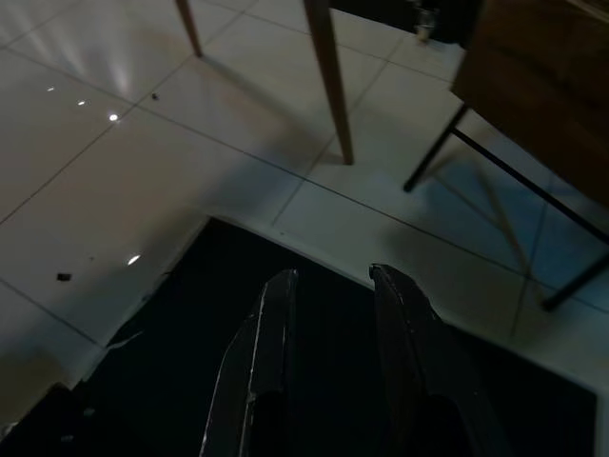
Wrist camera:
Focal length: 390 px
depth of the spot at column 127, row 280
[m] 0.816
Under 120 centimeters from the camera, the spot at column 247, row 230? yes
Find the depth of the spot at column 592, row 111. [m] 0.407
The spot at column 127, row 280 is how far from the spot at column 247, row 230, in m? 0.273
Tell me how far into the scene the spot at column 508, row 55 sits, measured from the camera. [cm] 45.7
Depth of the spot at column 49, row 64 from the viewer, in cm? 117.8
